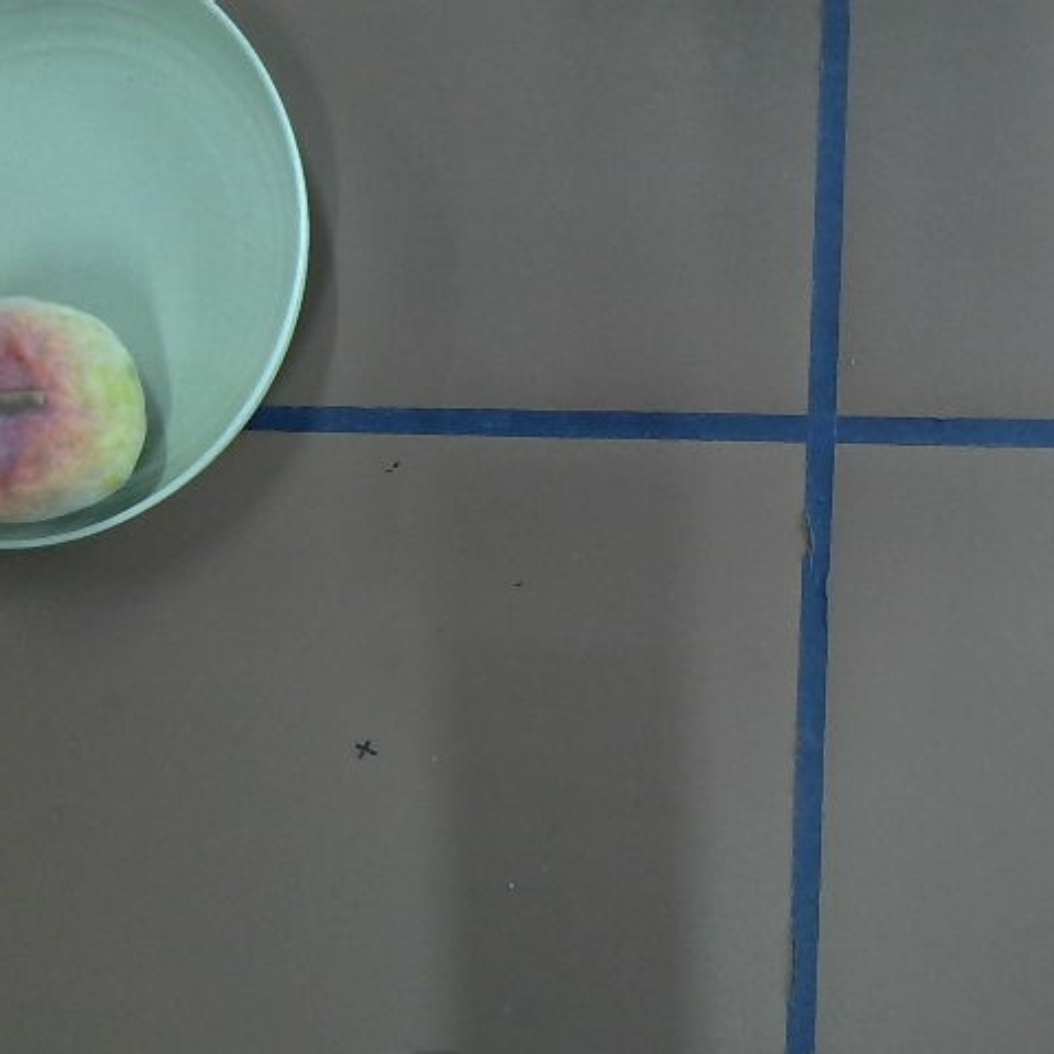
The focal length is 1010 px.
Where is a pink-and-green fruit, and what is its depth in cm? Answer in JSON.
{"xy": [60, 407], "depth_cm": 33.0}
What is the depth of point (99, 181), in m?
0.391
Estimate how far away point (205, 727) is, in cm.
38.8
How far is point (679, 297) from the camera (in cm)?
37.4
